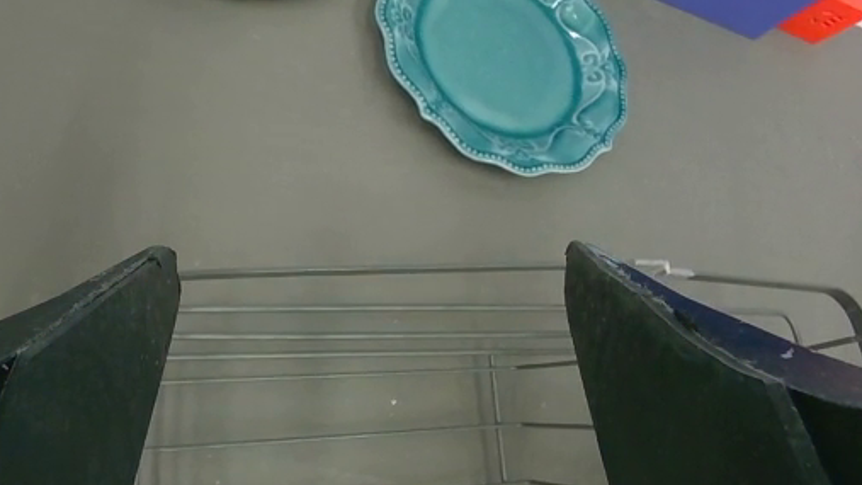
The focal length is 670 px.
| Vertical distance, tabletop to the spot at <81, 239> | 0 inches. |
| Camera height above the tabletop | 14 inches. |
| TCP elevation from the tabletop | 9 inches. |
